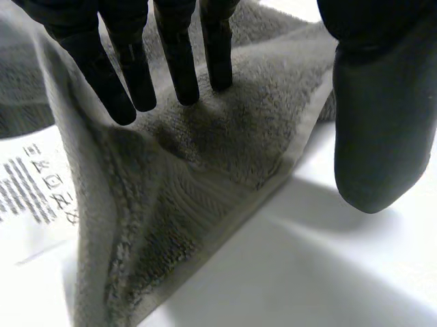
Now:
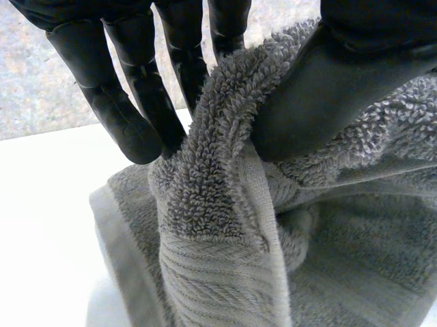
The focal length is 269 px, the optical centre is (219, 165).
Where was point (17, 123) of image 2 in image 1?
out of view
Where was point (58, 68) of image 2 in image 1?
out of view
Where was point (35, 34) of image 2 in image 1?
out of view
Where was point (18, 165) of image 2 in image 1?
out of view
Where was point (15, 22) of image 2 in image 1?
out of view
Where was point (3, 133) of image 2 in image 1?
out of view
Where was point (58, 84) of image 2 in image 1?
out of view
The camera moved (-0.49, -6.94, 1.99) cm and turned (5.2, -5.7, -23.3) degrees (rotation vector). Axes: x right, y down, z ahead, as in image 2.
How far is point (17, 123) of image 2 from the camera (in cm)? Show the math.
Match in image 1: out of view, so can't triangulate
Depth by eye ≈ 58.3 cm
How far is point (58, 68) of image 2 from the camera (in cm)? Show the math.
Match in image 1: out of view, so can't triangulate
Depth by eye ≈ 57.2 cm
